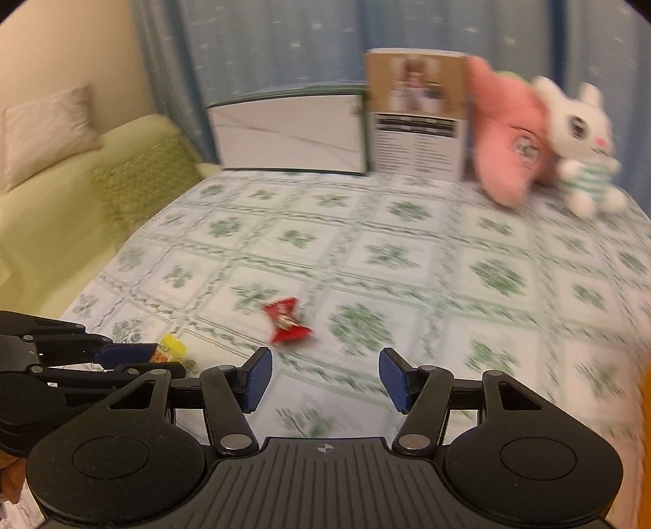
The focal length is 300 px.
Input: Of the two, the spot at (346, 146) and the red candy at (287, 322), which one is farther back?
Output: Of the spot at (346, 146) and the red candy at (287, 322), the one with the larger depth is the spot at (346, 146).
Input: By how much does the camera's distance to the spot at (453, 130) exceed its distance to the spot at (405, 333)?
Output: Subtracting the depth of the spot at (405, 333) from that of the spot at (453, 130) gives 12.6 centimetres.
Input: Which of the spot at (451, 76) or the spot at (315, 138) is the shorter distance from the camera?
Output: From the camera's viewpoint, the closer of the spot at (451, 76) and the spot at (315, 138) is the spot at (451, 76).
Input: How much distance separates the camera from the spot at (357, 190)?
Output: The spot at (357, 190) has a depth from the camera of 38.5 centimetres.
